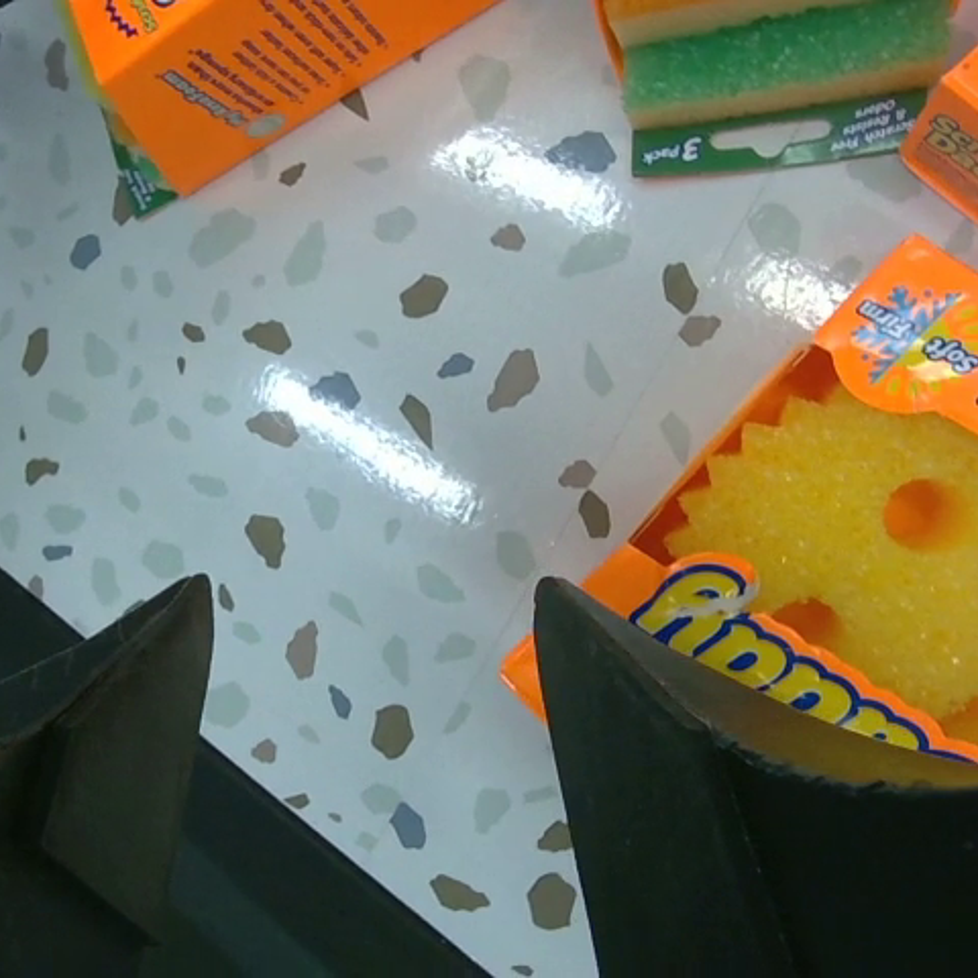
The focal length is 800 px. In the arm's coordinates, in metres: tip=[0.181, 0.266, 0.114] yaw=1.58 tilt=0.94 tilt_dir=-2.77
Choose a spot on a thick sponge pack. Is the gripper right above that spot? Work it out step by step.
Thick sponge pack: pixel (818, 56)
Going straight down, the gripper lands at: (522, 554)
Offset right in the image: about 0.076 m
Offset up in the image: about 0.119 m
Image right, in the arm's axes = (cos(yaw), sin(yaw)) = (cos(1.58), sin(1.58)) = (-0.009, 1.000)
Image up, in the arm's axes = (-sin(yaw), cos(yaw)) = (-1.000, -0.009)
Move = offset right * image right + offset up * image up = 0.076 * (-0.009, 1.000) + 0.119 * (-1.000, -0.009) = (-0.120, 0.075) m
New position = tip + move = (0.181, 0.266) + (-0.120, 0.075) = (0.061, 0.341) m
Length of the move = sqrt((-0.120)^2 + 0.075^2) = 0.142 m
Lined up (within 0.02 m)? 0.142 >= 0.02, so no
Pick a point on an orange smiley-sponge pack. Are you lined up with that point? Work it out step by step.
Orange smiley-sponge pack: pixel (822, 559)
Going straight down, the gripper lands at: (522, 554)
Offset right in the image: about 0.078 m
Offset up in the image: about 0.005 m
Image right, in the arm's axes = (cos(yaw), sin(yaw)) = (cos(1.58), sin(1.58)) = (-0.009, 1.000)
Image up, in the arm's axes = (-sin(yaw), cos(yaw)) = (-1.000, -0.009)
Move = offset right * image right + offset up * image up = 0.078 * (-0.009, 1.000) + 0.005 * (-1.000, -0.009) = (-0.006, 0.078) m
New position = tip + move = (0.181, 0.266) + (-0.006, 0.078) = (0.175, 0.344) m
Length of the move = sqrt((-0.006)^2 + 0.078^2) = 0.078 m
Lined up (within 0.02 m)? 0.078 >= 0.02, so no
